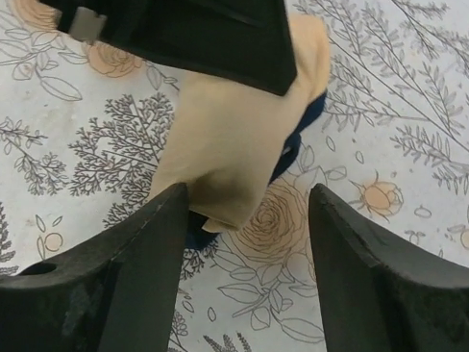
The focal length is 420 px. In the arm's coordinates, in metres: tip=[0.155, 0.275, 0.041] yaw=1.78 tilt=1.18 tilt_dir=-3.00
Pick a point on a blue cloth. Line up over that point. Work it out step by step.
Blue cloth: at (200, 238)
Going straight down, the gripper lands at: (243, 197)
Offset right in the image ≈ -0.015 m
Offset up in the image ≈ -0.013 m
Image right, in the arm's axes = (cos(yaw), sin(yaw)) = (cos(1.78), sin(1.78)) = (-0.208, 0.978)
Image up, in the arm's axes = (-sin(yaw), cos(yaw)) = (-0.978, -0.208)
Move = offset right × image right + offset up × image up = -0.015 × (-0.208, 0.978) + (-0.013) × (-0.978, -0.208) = (0.016, -0.012) m
Target = tip + move = (0.155, 0.275) + (0.016, -0.012) = (0.171, 0.263) m
Distance to move = √(0.016² + (-0.012)²) = 0.02000 m
Lined up to begin with (within 0.02 m)? 0.02000 ≥ 0.02, so no
